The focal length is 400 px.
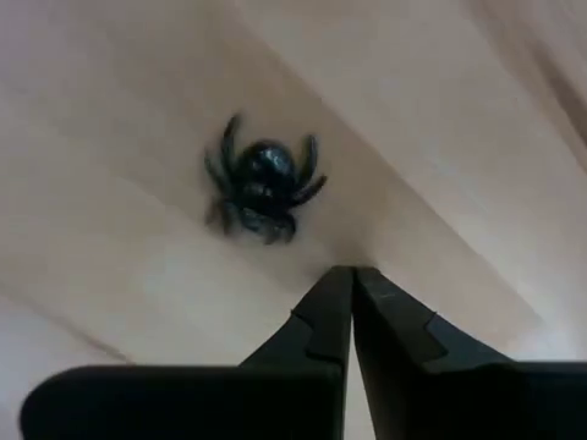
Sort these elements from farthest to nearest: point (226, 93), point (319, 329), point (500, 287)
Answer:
point (500, 287) → point (226, 93) → point (319, 329)

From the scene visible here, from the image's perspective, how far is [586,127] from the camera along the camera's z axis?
0.089 meters

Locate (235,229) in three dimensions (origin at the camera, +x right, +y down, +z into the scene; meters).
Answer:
(-0.015, 0.002, 0.104)

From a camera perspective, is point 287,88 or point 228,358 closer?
point 287,88

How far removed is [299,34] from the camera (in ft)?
0.273

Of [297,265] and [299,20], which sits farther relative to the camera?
[297,265]

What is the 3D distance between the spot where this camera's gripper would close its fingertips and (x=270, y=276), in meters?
0.024

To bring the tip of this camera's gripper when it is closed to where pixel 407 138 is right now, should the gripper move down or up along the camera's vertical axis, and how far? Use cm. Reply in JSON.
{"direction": "up", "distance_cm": 3.8}

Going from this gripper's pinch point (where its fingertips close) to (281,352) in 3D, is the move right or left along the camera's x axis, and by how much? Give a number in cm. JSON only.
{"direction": "left", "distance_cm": 1.9}

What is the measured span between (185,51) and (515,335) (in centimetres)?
12.0

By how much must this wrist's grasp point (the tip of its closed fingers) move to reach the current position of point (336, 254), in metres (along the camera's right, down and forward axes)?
(-0.006, -0.009, -0.002)

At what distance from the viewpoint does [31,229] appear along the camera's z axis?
0.345 ft

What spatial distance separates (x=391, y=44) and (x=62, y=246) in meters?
0.095

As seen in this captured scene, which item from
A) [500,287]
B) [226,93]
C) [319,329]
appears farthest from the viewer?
[500,287]

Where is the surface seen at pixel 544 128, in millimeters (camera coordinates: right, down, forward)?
(59, -21, 90)

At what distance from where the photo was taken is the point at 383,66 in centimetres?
8.5

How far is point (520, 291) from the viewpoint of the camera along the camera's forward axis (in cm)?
11.0

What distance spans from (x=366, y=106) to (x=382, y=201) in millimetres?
24

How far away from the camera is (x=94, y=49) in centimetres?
8.6

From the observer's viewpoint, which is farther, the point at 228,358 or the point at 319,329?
the point at 228,358

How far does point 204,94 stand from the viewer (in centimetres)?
8.9

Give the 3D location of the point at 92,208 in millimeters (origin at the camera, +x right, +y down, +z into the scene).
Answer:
(-50, -3, 102)

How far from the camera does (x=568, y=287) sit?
4.31 inches

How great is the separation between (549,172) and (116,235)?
110mm

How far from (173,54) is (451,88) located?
6.1cm

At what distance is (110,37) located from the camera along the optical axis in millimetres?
85

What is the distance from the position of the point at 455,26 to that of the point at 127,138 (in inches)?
3.01
